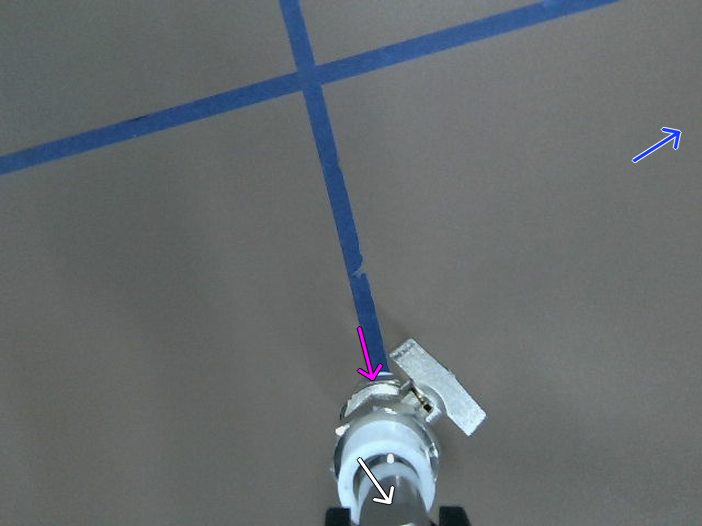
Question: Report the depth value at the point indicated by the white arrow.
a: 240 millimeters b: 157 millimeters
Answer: b

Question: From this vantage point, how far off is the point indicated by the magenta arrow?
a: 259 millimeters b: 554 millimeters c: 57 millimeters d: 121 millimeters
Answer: a

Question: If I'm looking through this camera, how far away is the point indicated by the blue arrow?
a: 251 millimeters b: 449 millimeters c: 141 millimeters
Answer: a

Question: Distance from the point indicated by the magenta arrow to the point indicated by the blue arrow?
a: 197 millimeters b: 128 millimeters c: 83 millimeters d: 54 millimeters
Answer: a

